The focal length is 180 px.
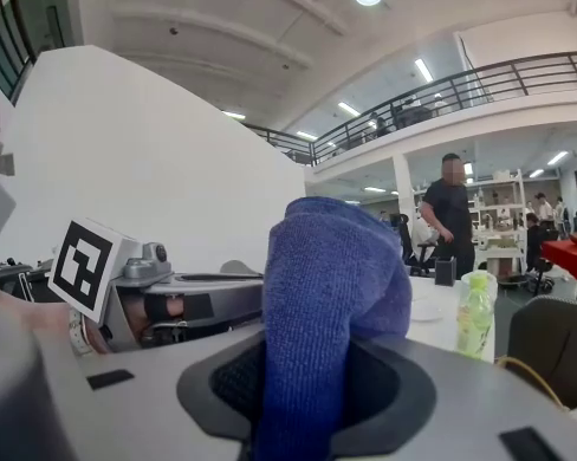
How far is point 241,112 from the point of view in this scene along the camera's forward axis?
643.8cm

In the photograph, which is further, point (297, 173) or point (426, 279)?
point (297, 173)

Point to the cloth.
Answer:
[322, 325]

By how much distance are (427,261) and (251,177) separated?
256.8 centimetres

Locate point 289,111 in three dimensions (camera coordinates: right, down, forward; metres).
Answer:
(-0.049, -4.127, 5.572)

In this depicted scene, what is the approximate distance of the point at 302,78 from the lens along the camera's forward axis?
4.773 meters

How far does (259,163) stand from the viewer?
2.271 meters

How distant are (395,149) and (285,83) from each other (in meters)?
4.692

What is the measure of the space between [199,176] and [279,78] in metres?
5.515

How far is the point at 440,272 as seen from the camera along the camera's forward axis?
0.619 metres

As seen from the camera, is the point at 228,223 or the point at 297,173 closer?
the point at 228,223

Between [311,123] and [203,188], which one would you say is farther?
[311,123]

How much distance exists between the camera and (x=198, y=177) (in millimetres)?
1813

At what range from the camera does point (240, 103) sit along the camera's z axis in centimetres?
594.8

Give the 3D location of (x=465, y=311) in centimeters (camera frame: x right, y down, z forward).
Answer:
(29.8, 13.8, 20.1)

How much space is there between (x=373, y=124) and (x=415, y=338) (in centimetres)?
483.1

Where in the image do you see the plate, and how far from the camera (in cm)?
[426, 311], 45.6 cm

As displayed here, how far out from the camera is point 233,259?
6.566ft

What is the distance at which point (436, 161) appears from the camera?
124.47 inches
